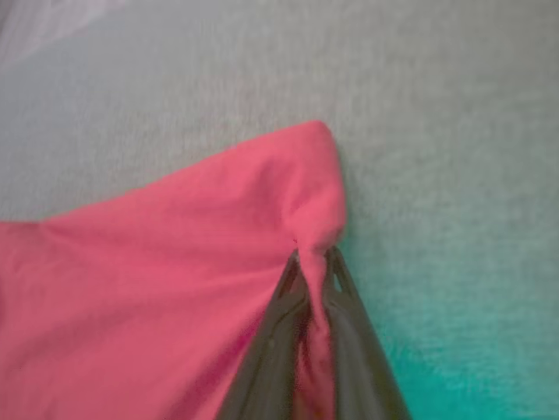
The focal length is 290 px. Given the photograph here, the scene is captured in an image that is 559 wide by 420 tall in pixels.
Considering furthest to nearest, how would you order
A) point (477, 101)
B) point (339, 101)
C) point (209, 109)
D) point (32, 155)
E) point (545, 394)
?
point (32, 155) → point (209, 109) → point (339, 101) → point (477, 101) → point (545, 394)

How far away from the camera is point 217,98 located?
0.164 meters

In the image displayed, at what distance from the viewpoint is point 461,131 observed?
0.106m

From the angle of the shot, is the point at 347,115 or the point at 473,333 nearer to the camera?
the point at 473,333

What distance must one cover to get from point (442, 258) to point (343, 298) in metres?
0.045

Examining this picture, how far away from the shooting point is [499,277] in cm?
8.6

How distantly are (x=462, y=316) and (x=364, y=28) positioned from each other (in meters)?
0.137

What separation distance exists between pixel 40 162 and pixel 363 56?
0.228 m

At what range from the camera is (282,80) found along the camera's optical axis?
150 mm

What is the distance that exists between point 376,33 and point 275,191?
3.79 inches

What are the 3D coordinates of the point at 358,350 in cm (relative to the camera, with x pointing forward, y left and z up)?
(6.0, -1.7, -3.1)

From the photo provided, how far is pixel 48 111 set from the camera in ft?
0.810

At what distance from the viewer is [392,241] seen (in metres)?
0.103

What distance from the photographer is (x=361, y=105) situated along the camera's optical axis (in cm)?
12.7

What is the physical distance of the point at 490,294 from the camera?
8.6 centimetres

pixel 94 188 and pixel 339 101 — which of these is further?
pixel 94 188

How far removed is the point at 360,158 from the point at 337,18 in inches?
3.29

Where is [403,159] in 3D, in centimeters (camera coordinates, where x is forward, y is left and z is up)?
(11.1, -4.9, 2.0)

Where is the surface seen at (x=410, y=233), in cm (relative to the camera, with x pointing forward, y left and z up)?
(10.1, -4.8, -0.9)

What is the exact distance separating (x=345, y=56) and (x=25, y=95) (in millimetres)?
301

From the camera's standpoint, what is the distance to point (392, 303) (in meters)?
0.097

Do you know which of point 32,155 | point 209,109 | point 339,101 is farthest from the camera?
point 32,155
